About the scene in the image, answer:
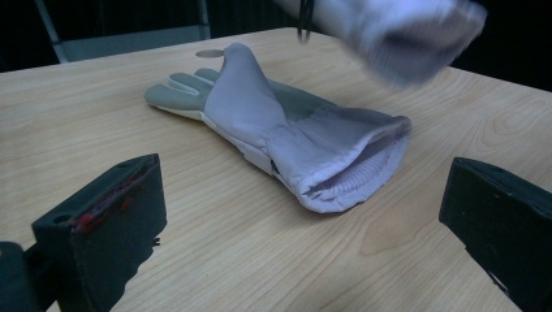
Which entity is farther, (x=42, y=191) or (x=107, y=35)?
(x=107, y=35)

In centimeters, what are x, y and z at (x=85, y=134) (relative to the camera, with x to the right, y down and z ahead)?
(-17.0, -1.9, 24.9)

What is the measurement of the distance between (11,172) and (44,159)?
0.070 feet

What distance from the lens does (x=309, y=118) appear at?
8.42 inches

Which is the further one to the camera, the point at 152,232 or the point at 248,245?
the point at 248,245

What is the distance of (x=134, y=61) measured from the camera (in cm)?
42.3

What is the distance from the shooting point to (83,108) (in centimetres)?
29.1

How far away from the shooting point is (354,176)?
0.19 meters

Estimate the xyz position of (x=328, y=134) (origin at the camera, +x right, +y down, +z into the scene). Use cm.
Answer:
(3.7, -1.5, 19.8)

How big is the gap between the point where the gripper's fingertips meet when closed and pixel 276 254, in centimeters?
6.0

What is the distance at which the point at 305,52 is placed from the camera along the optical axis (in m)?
0.47

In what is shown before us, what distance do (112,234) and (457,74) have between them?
1.495 feet

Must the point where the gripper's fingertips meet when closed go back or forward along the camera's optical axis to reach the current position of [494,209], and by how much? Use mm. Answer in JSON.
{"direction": "back", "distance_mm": 43}

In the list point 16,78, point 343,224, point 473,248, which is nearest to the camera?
point 473,248

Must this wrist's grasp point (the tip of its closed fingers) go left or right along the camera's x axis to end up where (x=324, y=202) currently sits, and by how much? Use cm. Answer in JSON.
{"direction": "right", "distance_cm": 1.9}

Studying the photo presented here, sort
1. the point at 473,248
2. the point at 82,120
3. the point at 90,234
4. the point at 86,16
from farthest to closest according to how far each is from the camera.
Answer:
the point at 86,16
the point at 82,120
the point at 473,248
the point at 90,234

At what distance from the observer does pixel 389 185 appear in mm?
199

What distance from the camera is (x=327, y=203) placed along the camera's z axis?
170 millimetres

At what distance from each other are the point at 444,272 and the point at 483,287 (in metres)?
0.02

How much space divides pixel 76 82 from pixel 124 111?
0.406 ft

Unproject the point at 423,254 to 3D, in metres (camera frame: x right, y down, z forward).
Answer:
(0.080, 0.053, 0.153)

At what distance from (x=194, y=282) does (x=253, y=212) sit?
0.05 meters

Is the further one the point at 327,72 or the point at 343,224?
the point at 327,72

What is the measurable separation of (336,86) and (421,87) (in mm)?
105

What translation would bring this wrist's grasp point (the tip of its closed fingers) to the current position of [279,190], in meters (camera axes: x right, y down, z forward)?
(-0.008, 0.016, 0.080)

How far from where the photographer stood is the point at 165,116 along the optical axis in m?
0.28

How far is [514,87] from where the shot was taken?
0.35 meters
